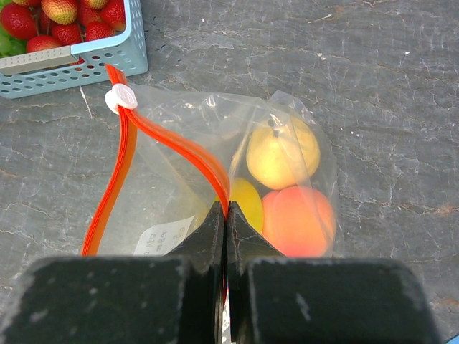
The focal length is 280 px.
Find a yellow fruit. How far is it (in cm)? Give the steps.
Position in the image: (277, 170)
Edges: (249, 168), (314, 136)
Span in the image = √((314 − 249)² + (168 − 136)²) = 72 px
True span ≈ 7.8 cm
Distance = focal length × true span ÷ span in the image = 280 × 7.8 ÷ 72 = 30.3 cm
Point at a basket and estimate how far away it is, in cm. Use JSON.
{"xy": [24, 77], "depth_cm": 31.7}
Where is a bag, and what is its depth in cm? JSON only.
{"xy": [224, 135], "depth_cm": 33.9}
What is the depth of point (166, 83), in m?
0.361
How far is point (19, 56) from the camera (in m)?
0.281
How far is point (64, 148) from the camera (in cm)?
34.9
